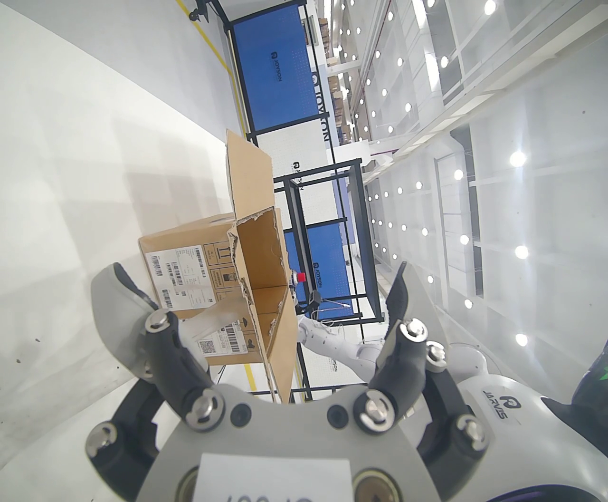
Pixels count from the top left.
What distance is pixel (278, 118) from the camera at? Report lengths in m.
3.081 m
Give me the depth of pixel (494, 449). Report lengths in m.
0.322 m
From the camera, how far is pixel (467, 82)? Report lengths in m.
3.426 m
